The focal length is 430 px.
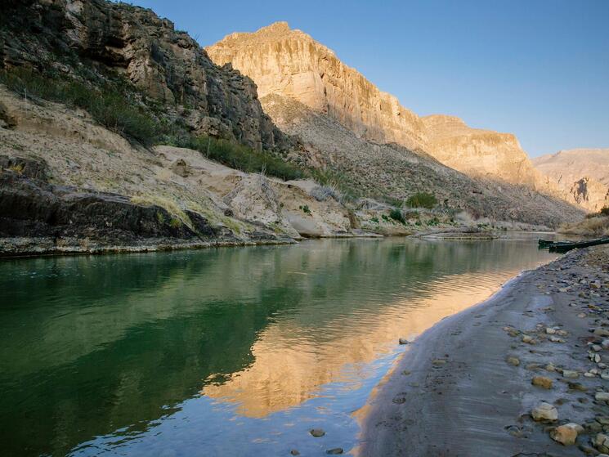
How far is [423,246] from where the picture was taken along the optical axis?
3328 cm

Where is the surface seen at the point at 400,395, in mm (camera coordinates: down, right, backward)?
(1792, 1028, -4652)

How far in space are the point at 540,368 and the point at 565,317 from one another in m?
3.09

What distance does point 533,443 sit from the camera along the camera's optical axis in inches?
133

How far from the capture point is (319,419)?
4.24 meters

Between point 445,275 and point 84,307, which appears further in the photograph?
point 445,275

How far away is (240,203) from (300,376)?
22.5m

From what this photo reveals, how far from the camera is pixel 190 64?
4931 cm

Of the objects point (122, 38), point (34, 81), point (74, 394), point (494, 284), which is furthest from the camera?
point (122, 38)

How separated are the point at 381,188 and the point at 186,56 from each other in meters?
39.3

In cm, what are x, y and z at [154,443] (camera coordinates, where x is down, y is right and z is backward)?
(184, -128, -371)

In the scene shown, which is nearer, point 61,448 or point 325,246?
point 61,448

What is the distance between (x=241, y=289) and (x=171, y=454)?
7.51m

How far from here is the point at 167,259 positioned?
15.8m

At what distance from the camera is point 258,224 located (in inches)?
1040

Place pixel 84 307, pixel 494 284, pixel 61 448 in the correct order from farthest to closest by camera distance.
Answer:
pixel 494 284 → pixel 84 307 → pixel 61 448

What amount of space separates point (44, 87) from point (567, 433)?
26744 mm

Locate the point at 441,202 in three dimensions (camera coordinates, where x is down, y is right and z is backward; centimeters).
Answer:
(-482, 2517, -7981)

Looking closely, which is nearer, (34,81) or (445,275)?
(445,275)

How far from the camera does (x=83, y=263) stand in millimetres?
13508

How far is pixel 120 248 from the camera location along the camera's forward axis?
54.5 ft

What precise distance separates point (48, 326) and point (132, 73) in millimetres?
39257

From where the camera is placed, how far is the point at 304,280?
13109 mm
